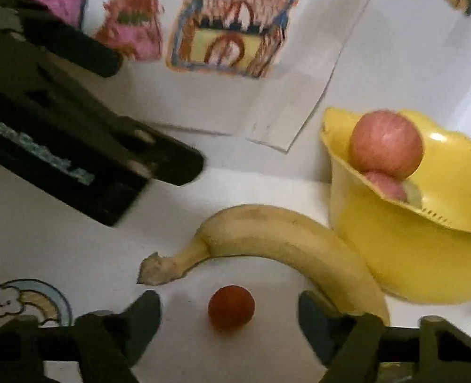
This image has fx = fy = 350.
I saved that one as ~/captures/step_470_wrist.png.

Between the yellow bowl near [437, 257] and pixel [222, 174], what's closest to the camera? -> The yellow bowl near [437, 257]
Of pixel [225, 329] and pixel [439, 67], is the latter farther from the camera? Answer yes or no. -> Yes
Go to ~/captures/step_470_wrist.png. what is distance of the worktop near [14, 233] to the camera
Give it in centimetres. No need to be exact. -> 18 centimetres
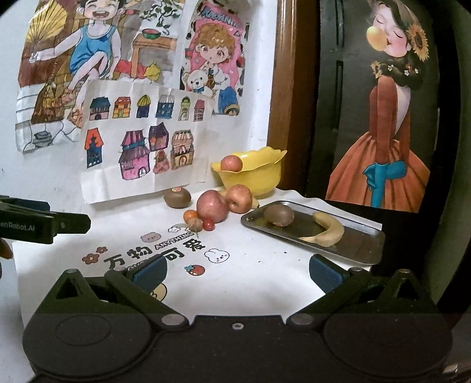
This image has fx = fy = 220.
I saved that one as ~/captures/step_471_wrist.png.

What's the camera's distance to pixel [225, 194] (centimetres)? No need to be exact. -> 53 centimetres
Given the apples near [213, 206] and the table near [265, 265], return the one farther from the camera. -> The apples
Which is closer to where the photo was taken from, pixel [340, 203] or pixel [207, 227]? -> Pixel [207, 227]
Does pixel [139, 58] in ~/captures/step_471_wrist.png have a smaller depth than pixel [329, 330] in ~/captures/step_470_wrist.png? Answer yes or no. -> No
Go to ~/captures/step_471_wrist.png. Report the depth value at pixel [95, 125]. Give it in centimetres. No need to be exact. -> 36 centimetres
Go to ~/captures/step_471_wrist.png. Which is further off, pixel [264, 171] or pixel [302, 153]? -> Pixel [302, 153]
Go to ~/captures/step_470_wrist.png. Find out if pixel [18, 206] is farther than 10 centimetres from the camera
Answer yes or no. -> Yes
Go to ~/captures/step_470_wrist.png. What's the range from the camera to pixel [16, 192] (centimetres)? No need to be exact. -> 20 centimetres
